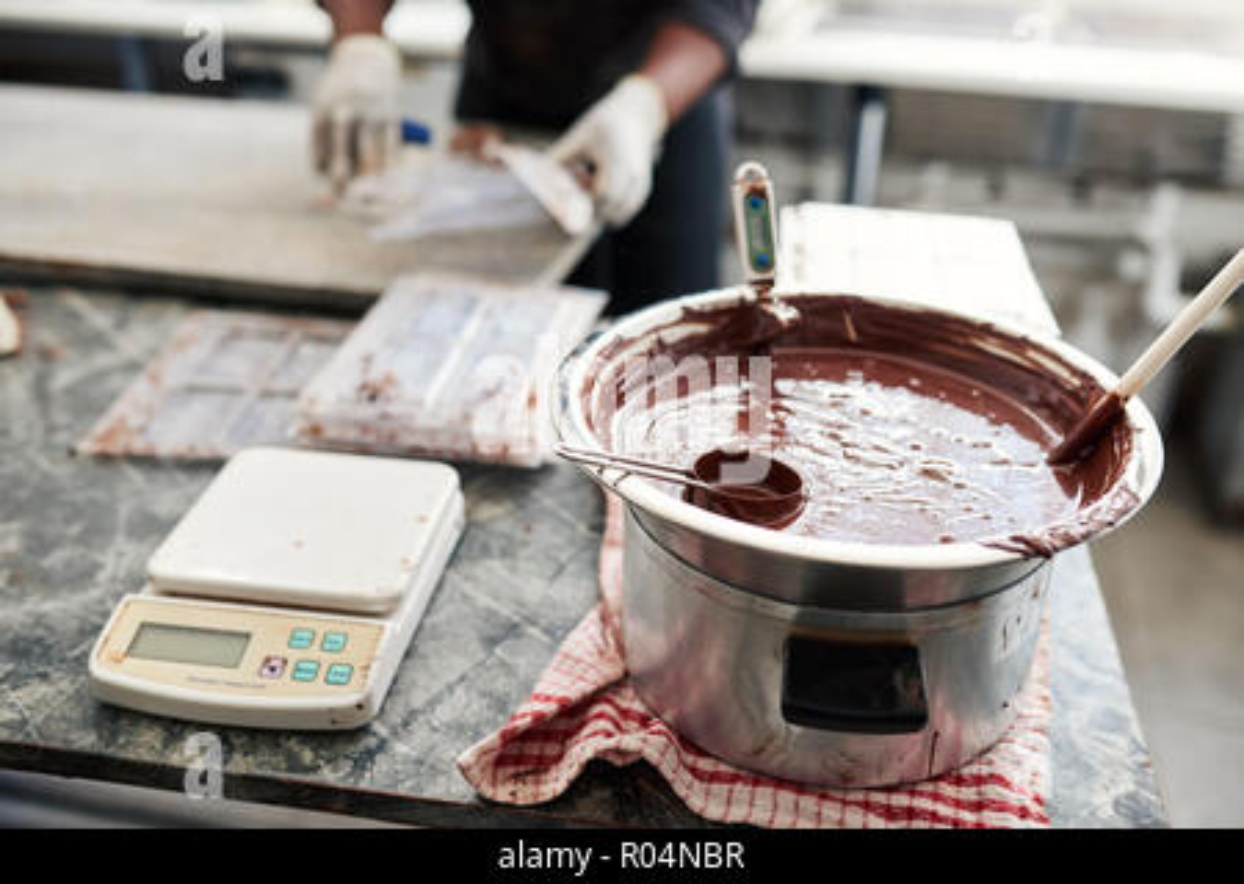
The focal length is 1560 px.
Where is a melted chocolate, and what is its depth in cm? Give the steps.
Position in the image: (886, 424)
Edge pixels: (609, 363), (1123, 468)
Size in pixels = √((1123 - 609)² + (468 - 363)²) = 525 px
Actual size ≈ 32.4 cm
Depth = focal length · actual size / size in pixels = 1560 · 32.4 / 525 = 96.3 cm
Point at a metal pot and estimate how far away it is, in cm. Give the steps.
Position in the image: (822, 611)
Edge pixels: (562, 435), (1021, 683)
Size in pixels = √((1021 - 562)² + (683 - 435)²) = 522 px
Actual size ≈ 27.9 cm
Depth = focal length · actual size / size in pixels = 1560 · 27.9 / 522 = 83.4 cm
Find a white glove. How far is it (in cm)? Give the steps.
Position in the image: (357, 109)
Edge pixels: (338, 191), (371, 34)
Size in pixels = √((371 - 338)² + (191 - 34)²) = 160 px
Actual size ≈ 15.8 cm
Depth = focal length · actual size / size in pixels = 1560 · 15.8 / 160 = 154.1 cm
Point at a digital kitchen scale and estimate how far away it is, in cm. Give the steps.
Position in the image: (286, 592)
Edge pixels: (103, 700), (457, 484)
Size in pixels = √((457 - 103)² + (700 - 484)²) = 415 px
Actual size ≈ 25.3 cm
Depth = focal length · actual size / size in pixels = 1560 · 25.3 / 415 = 95.1 cm
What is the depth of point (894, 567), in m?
0.78
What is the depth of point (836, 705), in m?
0.83
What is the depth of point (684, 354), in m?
1.00
